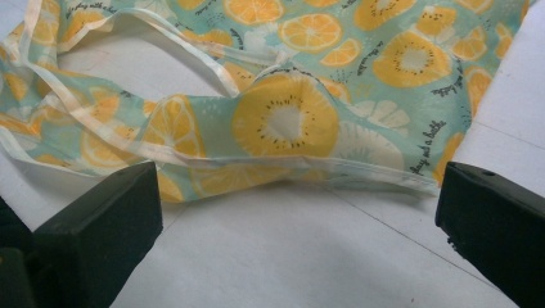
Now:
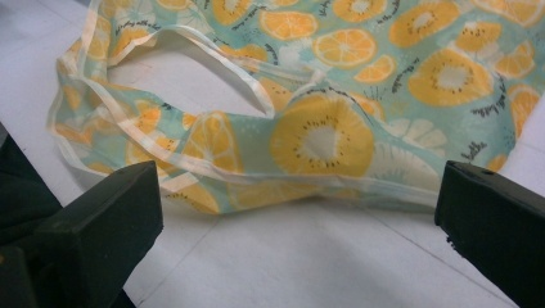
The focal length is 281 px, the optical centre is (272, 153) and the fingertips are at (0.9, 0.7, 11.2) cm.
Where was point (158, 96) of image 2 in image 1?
[116, 83]
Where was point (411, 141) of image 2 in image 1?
[376, 122]
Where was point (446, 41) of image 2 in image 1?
[408, 24]
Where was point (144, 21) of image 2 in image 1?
[98, 3]
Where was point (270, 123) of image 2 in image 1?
[232, 103]
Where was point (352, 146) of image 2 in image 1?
[317, 126]
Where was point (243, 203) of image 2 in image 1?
[208, 190]
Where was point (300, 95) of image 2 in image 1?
[263, 75]
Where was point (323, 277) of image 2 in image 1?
[292, 261]
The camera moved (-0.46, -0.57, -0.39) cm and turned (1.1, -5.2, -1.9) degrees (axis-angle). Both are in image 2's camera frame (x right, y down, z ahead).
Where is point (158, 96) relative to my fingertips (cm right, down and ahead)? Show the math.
Match in image 1: (116, 83)
Lens distortion: small
With the camera's turn undone = (116, 83) rotated by (-1.1, 5.2, 1.9) degrees = (151, 87)
Shift in y = 87 − 96 = -9 px, too small to triangulate
Depth by eye ≈ 21.9 cm
Right of the camera = (x − centre x) × depth ÷ focal length = (158 − 272) × 21.9 ÷ 281 = -8.9 cm
Down from the camera = (y − centre y) × depth ÷ focal length = (96 − 153) × 21.9 ÷ 281 = -4.4 cm
From the fingertips = (right, down, depth) − fingertips = (-8.9, -4.4, 21.9) − (0.9, 0.7, 11.2) = (-9.8, -5.1, 10.7) cm
Is that point where the fingertips would close? no
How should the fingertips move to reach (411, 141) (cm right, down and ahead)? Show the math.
Match in image 1: (376, 122)
Lens distortion: small
With the camera's turn undone = (376, 122) rotated by (-1.1, 5.2, 1.9) degrees = (407, 130)
Shift in y = 130 − 141 = -11 px
Pixels from centre = 130 − 153 = -23 px
Depth = (focal length × move down − pixels from centre × move ahead) ÷ shift = (281 × (-0.57) − (-23) × (-0.39)) ÷ (-11) = (-160.17 − 8.97) ÷ (-11) = -169.14 ÷ (-11) = 15.4 cm
Right of the camera = (x − centre x) × depth ÷ focal length = (411 − 272) × 15.4 ÷ 281 = 7.6 cm
Down from the camera = (y − centre y) × depth ÷ focal length = (141 − 153) × 15.4 ÷ 281 = -0.7 cm
From the fingertips = (right, down, depth) − fingertips = (7.6, -0.7, 15.4) − (0.9, 0.7, 11.2) = (6.7, -1.4, 4.2) cm
Is that point where the fingertips would close? no
